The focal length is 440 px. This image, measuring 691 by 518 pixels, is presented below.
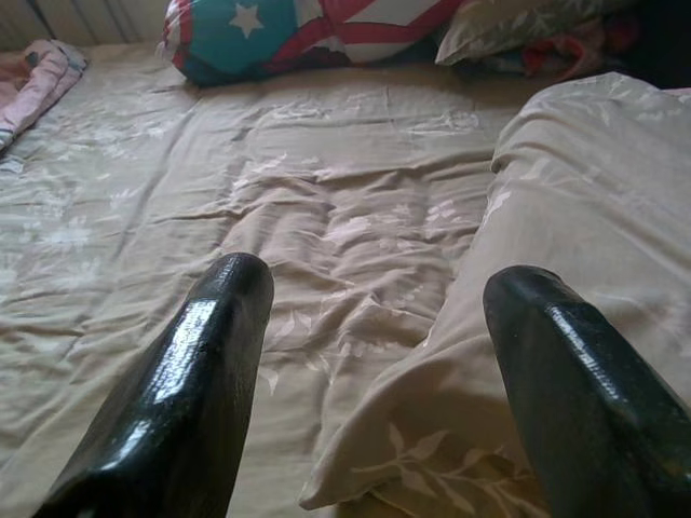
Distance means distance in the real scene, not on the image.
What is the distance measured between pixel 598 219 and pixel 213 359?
421 millimetres

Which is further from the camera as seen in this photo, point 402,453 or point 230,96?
point 230,96

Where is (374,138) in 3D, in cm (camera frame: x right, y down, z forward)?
(4.4, -21.7, 78.5)

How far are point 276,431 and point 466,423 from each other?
179 millimetres

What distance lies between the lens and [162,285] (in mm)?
555

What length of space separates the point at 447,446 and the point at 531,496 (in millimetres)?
61

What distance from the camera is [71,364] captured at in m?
0.47

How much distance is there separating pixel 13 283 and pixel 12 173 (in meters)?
0.35

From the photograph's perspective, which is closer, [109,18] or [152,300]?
[152,300]

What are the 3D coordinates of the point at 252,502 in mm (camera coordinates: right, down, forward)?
(-78, 194, 349)

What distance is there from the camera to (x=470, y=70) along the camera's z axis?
0.94 meters

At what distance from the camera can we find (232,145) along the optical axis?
0.82m

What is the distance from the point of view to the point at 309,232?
0.61 metres

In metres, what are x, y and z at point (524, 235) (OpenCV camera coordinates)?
(0.163, -0.023, 0.411)

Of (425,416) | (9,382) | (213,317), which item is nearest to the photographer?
(213,317)

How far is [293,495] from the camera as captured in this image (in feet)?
1.15

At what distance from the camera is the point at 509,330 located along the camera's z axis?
0.311 feet

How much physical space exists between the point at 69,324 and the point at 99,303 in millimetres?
39

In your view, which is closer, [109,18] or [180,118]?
[180,118]

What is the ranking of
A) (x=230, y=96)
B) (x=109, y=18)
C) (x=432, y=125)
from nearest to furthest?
(x=432, y=125)
(x=230, y=96)
(x=109, y=18)

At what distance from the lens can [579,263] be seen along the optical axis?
0.36m

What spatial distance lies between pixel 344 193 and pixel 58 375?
432 mm

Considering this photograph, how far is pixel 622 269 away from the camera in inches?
13.67
